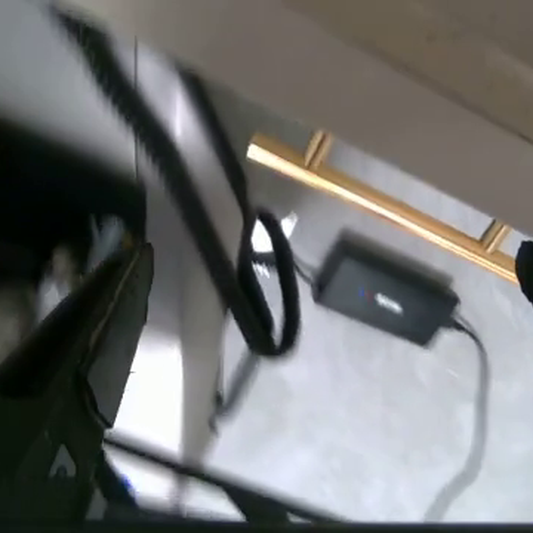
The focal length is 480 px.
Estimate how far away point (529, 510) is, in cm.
113.0
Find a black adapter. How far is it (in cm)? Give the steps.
Location: (379, 287)
Edge pixels: (372, 326), (401, 256)
Apparent size = √((401 − 372)² + (326 − 256)²) = 76 px
Physical size ≈ 13.0 cm
Distance from the camera = focal length × physical size / apparent size = 480 × 13.0 / 76 = 82.1 cm
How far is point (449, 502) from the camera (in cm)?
110.5
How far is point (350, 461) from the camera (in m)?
1.005
